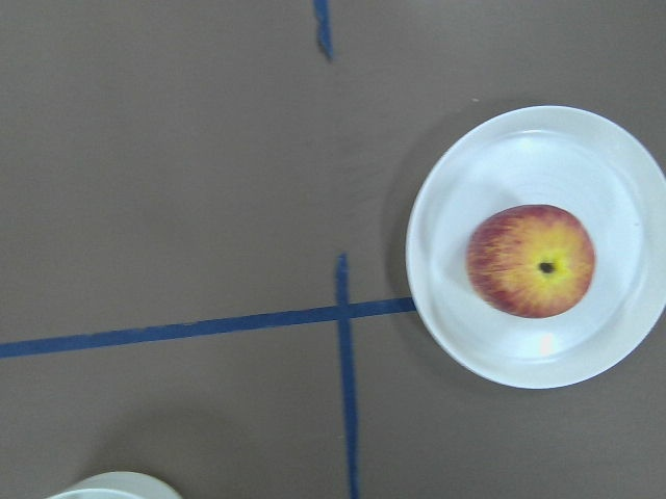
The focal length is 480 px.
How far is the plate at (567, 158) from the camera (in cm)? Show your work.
True span ≈ 19.3 cm
Edges: (535, 107), (535, 388)
Span in pixels = 388 − 107 = 281 px
Distance = focal length × true span ÷ span in pixels = 480 × 19.3 ÷ 281 = 33.0 cm
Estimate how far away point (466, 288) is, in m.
0.333
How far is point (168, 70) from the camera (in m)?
0.331
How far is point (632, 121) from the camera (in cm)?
34.7
